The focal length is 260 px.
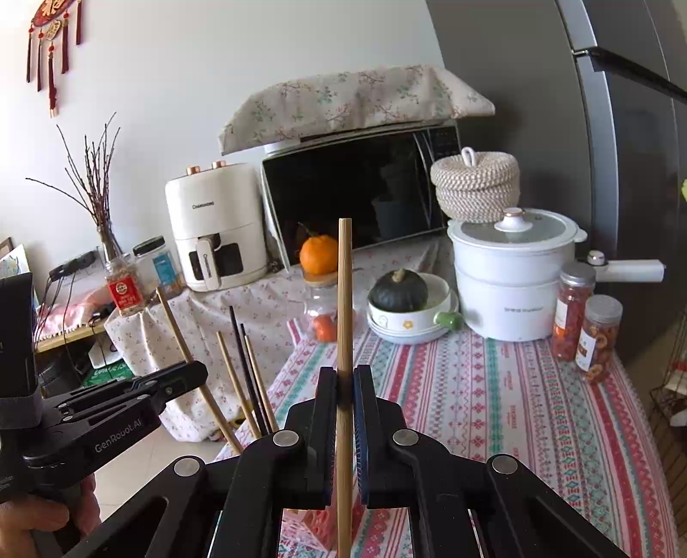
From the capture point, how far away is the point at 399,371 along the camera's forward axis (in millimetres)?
505

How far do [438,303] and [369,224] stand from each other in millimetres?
263

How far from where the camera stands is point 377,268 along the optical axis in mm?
783

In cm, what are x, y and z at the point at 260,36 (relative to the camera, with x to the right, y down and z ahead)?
(-26.6, -79.4, 74.3)

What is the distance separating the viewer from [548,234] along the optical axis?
431 mm

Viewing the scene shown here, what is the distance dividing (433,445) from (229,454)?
1.380ft

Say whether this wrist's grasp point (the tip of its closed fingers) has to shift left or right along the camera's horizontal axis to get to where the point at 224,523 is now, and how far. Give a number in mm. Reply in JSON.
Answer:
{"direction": "left", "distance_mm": 26}

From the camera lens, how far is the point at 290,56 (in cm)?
78.8

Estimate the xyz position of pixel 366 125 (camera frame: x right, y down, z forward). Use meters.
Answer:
(0.046, -0.345, 0.611)

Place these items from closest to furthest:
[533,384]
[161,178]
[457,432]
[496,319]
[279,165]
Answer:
1. [457,432]
2. [533,384]
3. [496,319]
4. [279,165]
5. [161,178]

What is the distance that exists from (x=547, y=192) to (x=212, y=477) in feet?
2.73

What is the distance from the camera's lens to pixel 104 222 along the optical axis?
775mm

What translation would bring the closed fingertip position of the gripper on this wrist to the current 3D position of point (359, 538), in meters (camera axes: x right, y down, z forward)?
(0.014, 0.228, 0.130)

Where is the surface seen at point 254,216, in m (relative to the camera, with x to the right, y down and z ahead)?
(-0.222, -0.178, 0.745)

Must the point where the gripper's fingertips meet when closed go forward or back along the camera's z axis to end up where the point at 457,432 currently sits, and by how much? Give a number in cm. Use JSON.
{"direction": "forward", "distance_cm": 23.7}

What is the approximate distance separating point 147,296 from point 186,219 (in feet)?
0.80

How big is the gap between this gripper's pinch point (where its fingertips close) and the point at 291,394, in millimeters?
406

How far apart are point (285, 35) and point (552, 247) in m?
0.96

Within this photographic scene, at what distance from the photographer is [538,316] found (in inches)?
17.35

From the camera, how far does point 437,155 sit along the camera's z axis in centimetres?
66.2

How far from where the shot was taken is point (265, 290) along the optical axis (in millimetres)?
760

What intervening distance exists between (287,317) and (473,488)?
74.7 centimetres

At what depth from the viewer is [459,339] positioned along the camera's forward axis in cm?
54.1

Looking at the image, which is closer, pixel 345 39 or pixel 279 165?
pixel 279 165

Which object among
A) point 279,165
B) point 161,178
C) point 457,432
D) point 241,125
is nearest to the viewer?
point 457,432

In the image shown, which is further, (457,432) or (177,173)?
(177,173)

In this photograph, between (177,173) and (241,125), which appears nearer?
(241,125)
